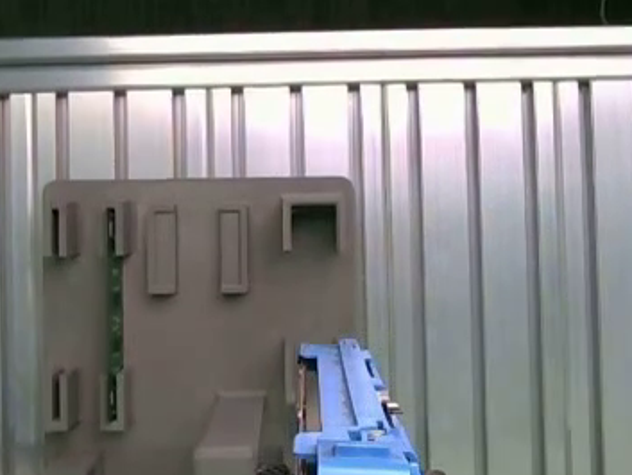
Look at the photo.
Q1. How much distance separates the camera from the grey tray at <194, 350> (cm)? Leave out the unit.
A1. 47.0

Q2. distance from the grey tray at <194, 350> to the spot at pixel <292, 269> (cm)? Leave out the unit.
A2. 8.3

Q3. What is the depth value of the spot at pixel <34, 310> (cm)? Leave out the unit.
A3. 47.6

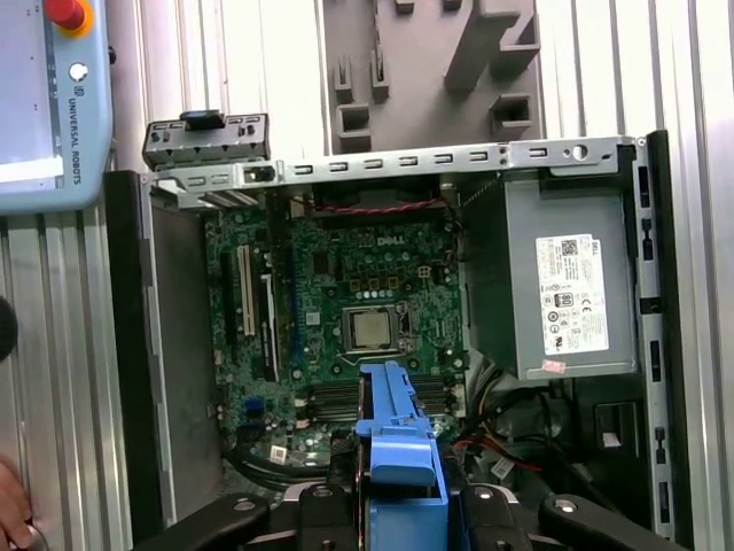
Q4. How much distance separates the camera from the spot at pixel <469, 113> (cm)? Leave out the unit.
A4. 44.7

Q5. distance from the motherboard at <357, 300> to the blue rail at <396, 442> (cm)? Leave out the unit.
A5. 30.6

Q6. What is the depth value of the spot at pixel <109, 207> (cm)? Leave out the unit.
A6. 28.5

